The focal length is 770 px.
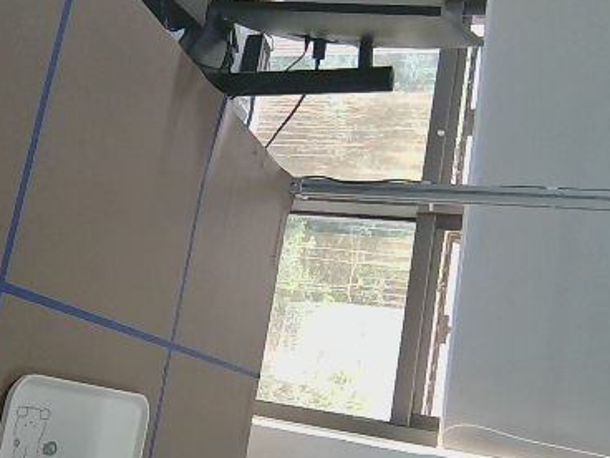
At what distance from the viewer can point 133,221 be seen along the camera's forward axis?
3.228 ft

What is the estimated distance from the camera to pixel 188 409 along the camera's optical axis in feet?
3.861

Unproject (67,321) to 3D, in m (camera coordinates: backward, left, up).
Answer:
(-0.858, 0.273, -0.105)

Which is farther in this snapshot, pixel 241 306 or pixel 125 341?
pixel 241 306

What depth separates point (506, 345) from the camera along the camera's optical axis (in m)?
2.562

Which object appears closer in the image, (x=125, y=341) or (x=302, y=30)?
(x=125, y=341)

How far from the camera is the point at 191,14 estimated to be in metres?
1.174

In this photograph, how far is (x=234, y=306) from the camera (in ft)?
4.319

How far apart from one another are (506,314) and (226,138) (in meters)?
1.615

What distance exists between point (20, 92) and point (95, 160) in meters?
0.148

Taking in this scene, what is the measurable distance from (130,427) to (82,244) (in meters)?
0.280

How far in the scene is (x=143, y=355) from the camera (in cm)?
103.0

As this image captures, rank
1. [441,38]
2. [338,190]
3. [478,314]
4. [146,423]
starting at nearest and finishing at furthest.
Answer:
1. [146,423]
2. [441,38]
3. [338,190]
4. [478,314]

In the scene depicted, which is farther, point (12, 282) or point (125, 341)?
point (125, 341)

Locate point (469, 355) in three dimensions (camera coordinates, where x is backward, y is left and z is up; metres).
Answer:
(-2.587, -0.541, -0.421)

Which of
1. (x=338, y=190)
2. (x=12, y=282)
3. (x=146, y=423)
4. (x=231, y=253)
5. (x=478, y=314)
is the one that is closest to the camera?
(x=12, y=282)

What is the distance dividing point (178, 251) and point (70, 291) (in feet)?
0.853

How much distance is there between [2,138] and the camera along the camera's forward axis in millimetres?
738

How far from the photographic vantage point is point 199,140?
3.768ft

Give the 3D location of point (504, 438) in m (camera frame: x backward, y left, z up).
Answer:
(-2.491, -0.634, -0.670)

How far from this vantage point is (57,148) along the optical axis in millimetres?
823

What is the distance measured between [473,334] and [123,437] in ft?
5.886

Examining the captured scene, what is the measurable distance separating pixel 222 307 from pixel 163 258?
9.13 inches
